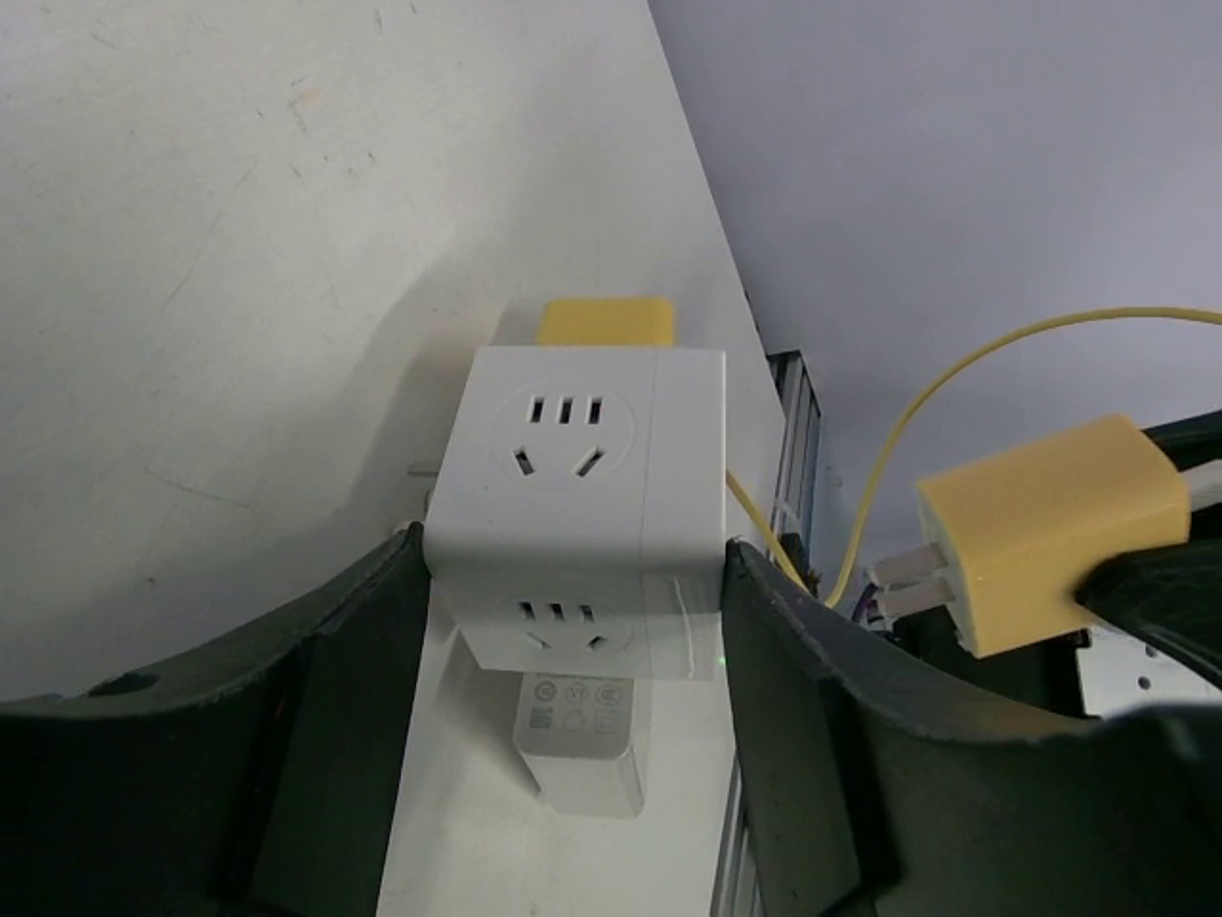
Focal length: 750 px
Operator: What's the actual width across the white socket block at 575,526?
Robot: 5.6 cm.
